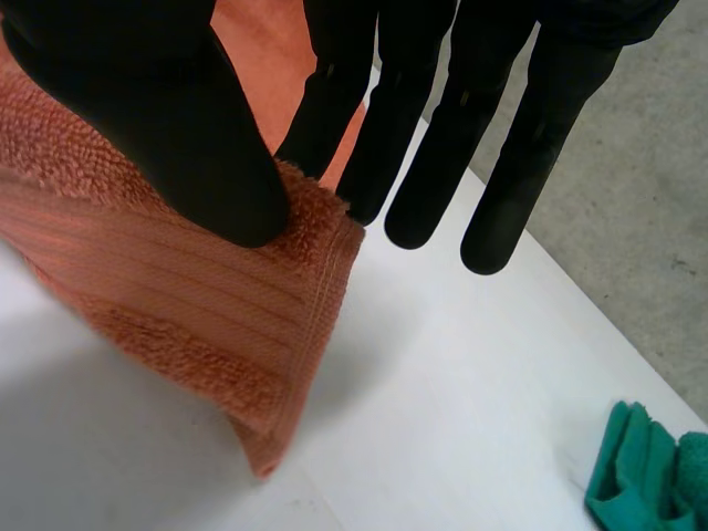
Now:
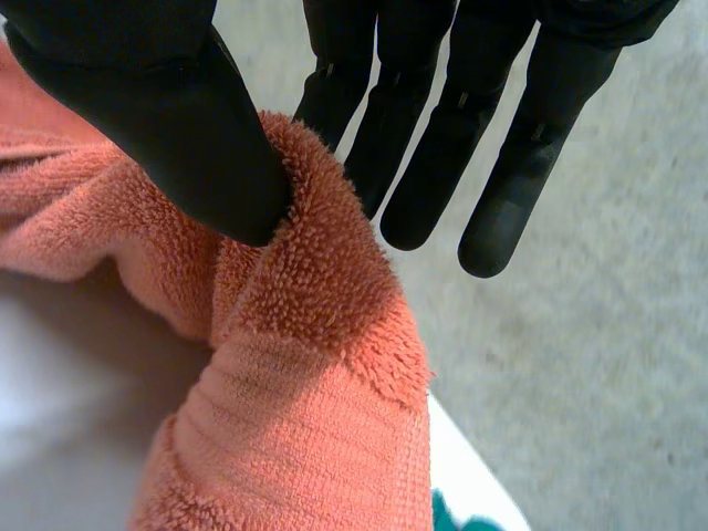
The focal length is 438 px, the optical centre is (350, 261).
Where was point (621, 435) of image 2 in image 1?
out of view
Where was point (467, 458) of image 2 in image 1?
[650, 377]
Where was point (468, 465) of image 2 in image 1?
[653, 384]
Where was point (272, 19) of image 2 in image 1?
out of view
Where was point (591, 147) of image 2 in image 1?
out of view
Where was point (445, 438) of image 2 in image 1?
[624, 354]
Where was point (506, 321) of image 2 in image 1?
[700, 218]
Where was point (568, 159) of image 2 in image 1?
out of view
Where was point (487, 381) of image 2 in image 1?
[672, 291]
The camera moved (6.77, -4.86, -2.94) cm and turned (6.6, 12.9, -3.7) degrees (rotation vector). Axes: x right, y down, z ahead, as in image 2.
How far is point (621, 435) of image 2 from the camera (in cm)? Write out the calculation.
Same point in image 1: out of view, so can't triangulate
Estimated depth ~ 57.7 cm
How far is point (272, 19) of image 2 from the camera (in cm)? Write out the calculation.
Same point in image 1: out of view, so can't triangulate
Estimated depth ~ 71.7 cm
